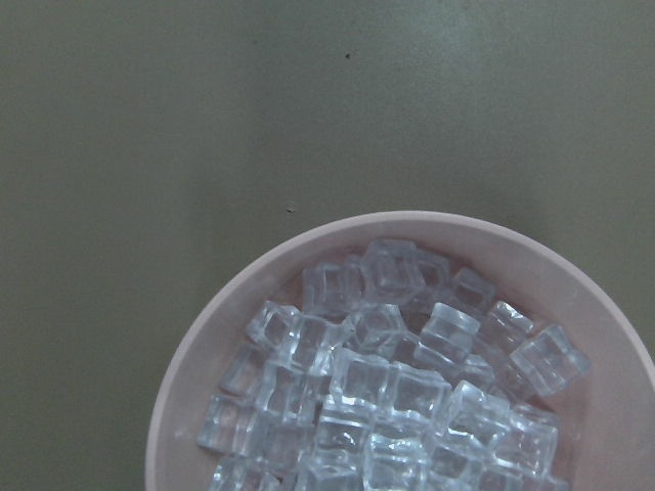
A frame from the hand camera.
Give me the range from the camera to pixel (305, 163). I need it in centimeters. About 28 cm.
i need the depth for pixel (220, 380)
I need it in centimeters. About 23 cm.
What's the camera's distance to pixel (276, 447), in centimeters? About 22 cm.
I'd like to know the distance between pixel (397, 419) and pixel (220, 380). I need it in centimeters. About 8 cm.
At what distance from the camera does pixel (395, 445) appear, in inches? About 8 in.
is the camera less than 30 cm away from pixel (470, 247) Yes.
